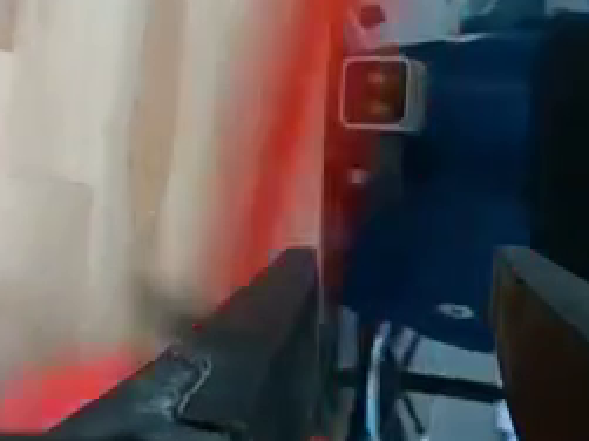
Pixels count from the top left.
Give me the depth of the spot at (202,289).
0.376 meters

Give me the depth of the spot at (118,64).
0.320 meters

Give me the depth of the spot at (238,317).
0.082 meters

Give me the depth of the spot at (8,266).
0.281 meters

